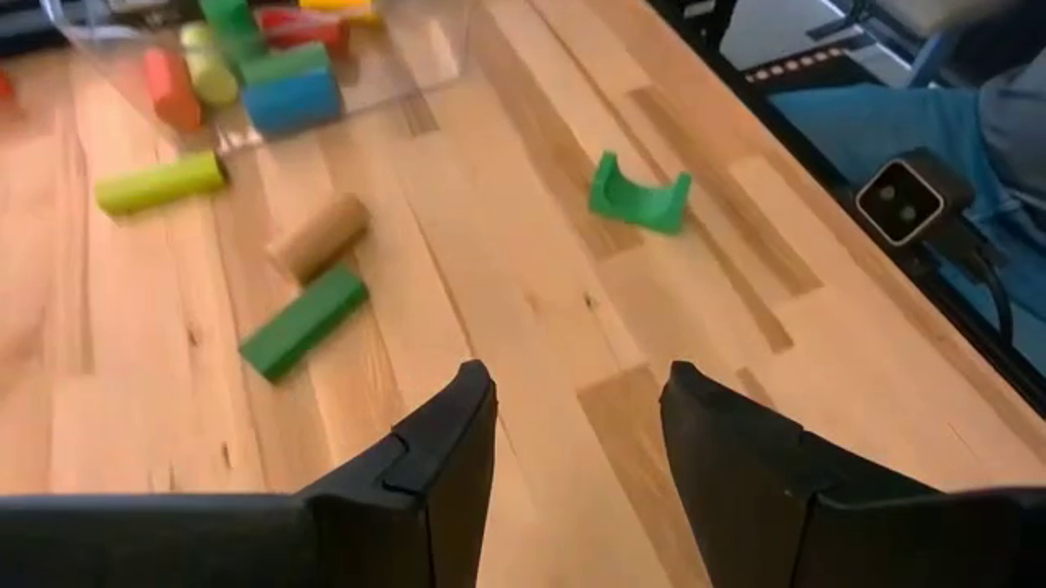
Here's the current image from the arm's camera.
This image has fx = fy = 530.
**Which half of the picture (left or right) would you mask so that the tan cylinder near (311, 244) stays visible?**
right

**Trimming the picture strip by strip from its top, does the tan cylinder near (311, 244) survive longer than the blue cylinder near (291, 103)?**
yes

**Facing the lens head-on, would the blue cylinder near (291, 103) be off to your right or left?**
right

